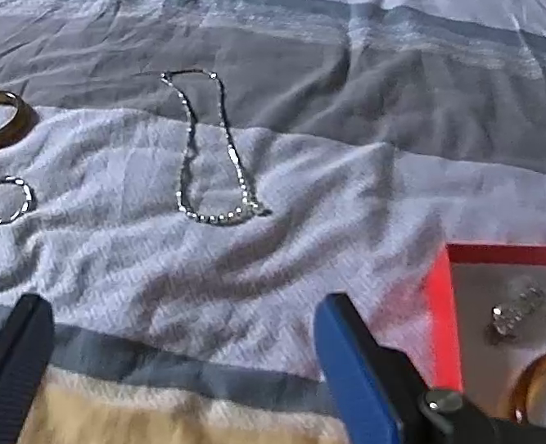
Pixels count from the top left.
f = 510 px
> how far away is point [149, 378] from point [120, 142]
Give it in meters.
about 0.178 m
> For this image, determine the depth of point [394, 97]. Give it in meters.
about 0.411 m
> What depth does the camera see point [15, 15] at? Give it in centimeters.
about 46.2 cm
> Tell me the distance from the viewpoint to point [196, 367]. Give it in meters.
about 0.243 m
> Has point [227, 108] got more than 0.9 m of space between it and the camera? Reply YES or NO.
NO
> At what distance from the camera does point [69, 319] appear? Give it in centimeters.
about 24.7 cm
